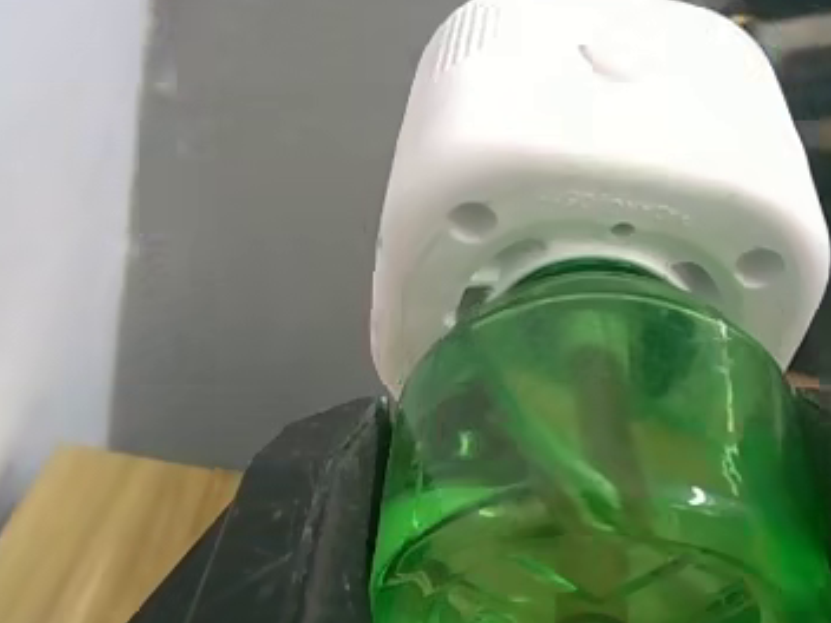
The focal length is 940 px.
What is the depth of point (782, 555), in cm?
8.1
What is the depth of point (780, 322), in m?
0.106
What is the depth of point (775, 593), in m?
0.081
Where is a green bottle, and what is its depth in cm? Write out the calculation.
Location: (603, 560)
Edges: (383, 495), (813, 495)
Span in pixels = 813 − 383 = 430 px
True span ≈ 4.0 cm
Distance = focal length × true span / span in pixels = 940 × 4.0 / 430 = 8.7 cm
